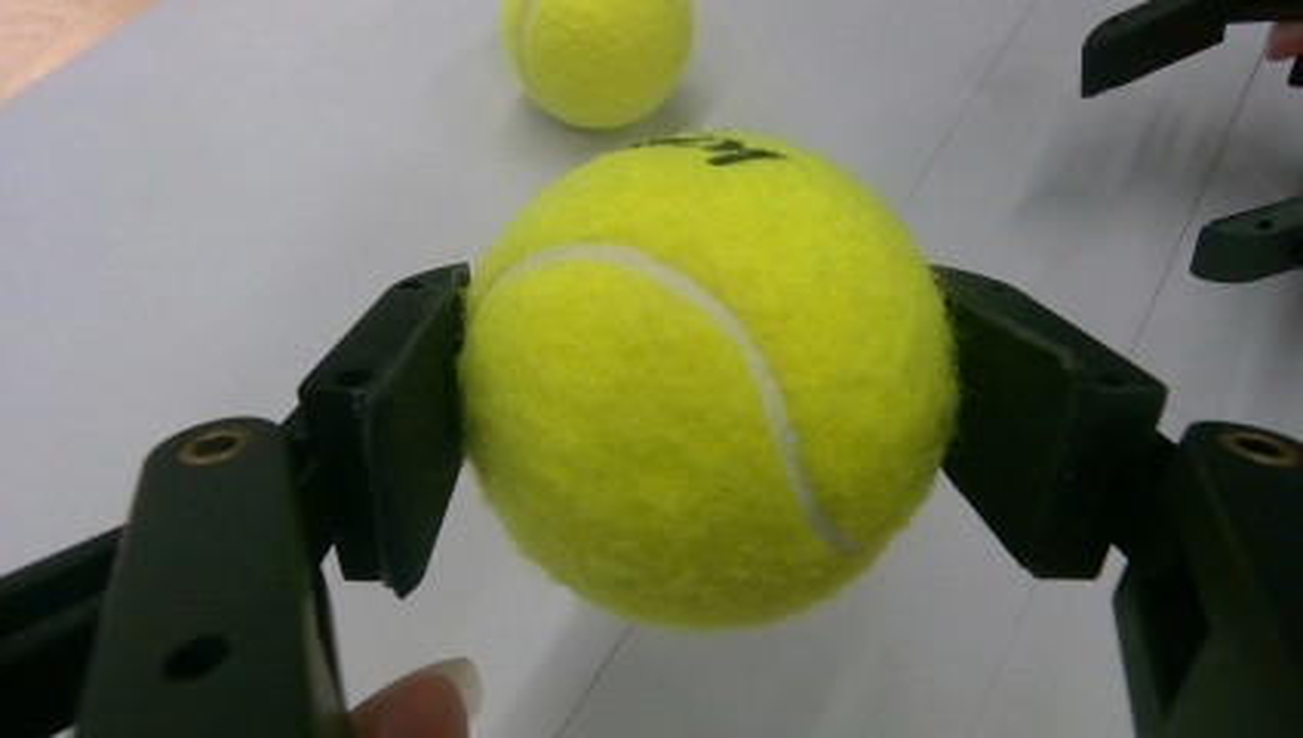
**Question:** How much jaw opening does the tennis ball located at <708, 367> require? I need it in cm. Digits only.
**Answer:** 6.8

